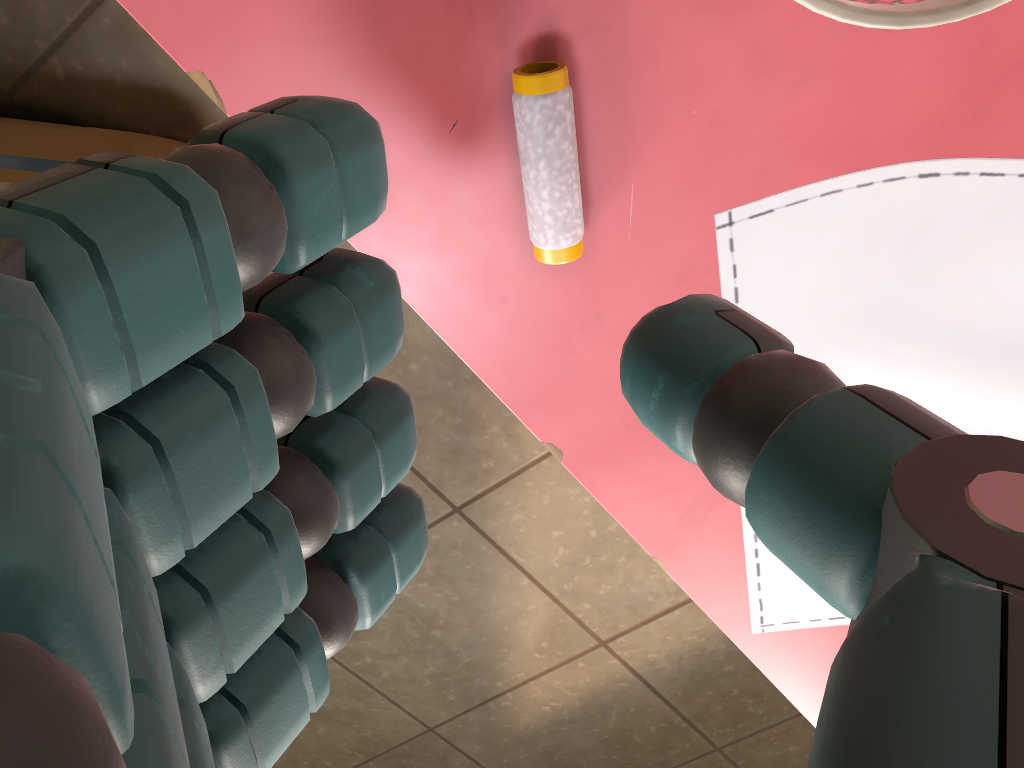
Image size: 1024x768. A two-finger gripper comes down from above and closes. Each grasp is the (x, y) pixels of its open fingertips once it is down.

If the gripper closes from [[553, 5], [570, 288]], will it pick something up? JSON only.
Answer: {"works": true}

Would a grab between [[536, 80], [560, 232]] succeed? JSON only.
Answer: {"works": false, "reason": "too_narrow"}

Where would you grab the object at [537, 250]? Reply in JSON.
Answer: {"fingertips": [[484, 170], [614, 152]]}

